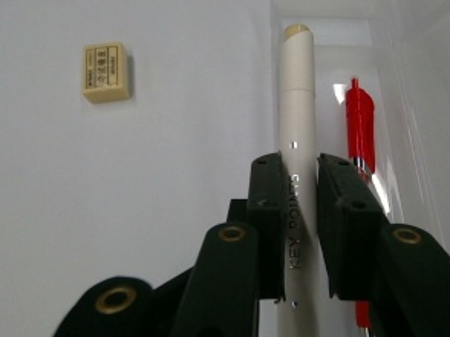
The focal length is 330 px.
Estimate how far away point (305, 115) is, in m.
0.096
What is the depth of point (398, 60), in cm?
21.5
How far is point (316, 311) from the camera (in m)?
0.084
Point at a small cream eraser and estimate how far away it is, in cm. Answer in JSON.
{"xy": [104, 85], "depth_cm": 18.5}
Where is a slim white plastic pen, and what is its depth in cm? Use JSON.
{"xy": [296, 310], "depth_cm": 8.4}
